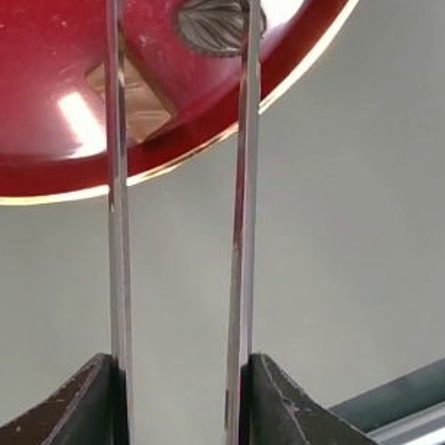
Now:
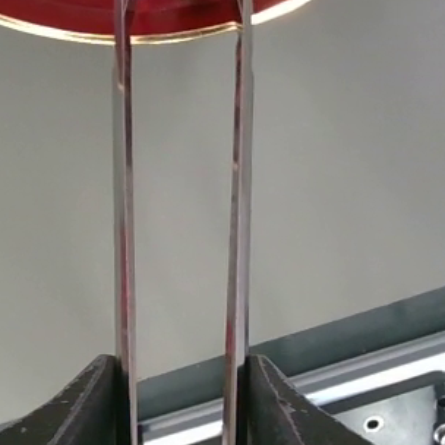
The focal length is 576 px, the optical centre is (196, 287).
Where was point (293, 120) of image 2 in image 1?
[258, 228]
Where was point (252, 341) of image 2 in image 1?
hidden
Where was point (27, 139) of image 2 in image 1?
[15, 281]
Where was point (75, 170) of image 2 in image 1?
[63, 301]
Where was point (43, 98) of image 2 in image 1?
[23, 245]
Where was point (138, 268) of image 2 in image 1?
[137, 379]
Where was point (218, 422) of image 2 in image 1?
out of view
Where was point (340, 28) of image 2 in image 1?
[286, 139]
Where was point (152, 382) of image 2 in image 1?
out of view
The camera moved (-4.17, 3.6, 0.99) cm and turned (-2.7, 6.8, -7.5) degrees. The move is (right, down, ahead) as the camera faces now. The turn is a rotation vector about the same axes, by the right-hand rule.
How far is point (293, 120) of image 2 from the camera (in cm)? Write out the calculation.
Same point in image 1: (258, 228)
Lens distortion: small
Corrected for the turn = (258, 228) rotated by (2.7, -6.8, 7.5) degrees = (199, 205)
Disparity in x = 199 - 293 = -94 px
Pixels from centre = 199 - 196 = 3 px
Depth = (focal length * move right - pixels from centre * move ahead) / disparity = (576 * (-4.17) - 3 * 0.99) / (-94) = (-2401.92 - 2.97) / (-94) = -2404.89 / (-94) = 25.6 cm
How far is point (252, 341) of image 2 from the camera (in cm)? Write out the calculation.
Same point in image 1: hidden, so can't triangulate
Depth by eye: about 30.3 cm
